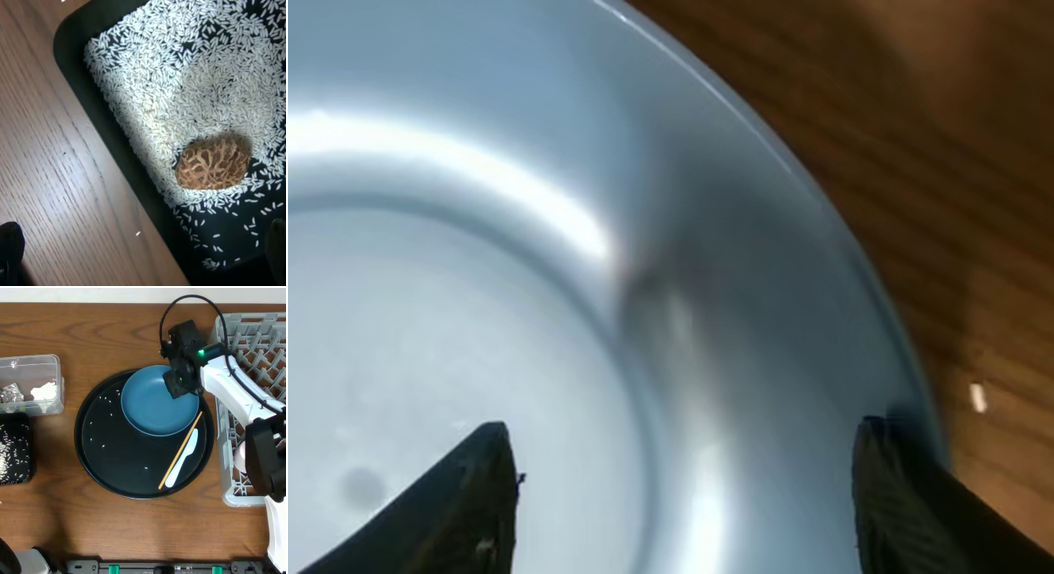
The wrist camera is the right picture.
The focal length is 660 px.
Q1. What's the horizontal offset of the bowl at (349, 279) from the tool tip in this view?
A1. About 0.063 m to the left, I think.

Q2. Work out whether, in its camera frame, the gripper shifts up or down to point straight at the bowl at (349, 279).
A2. Should be up.

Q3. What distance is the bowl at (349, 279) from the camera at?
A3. It's 0.122 m away.

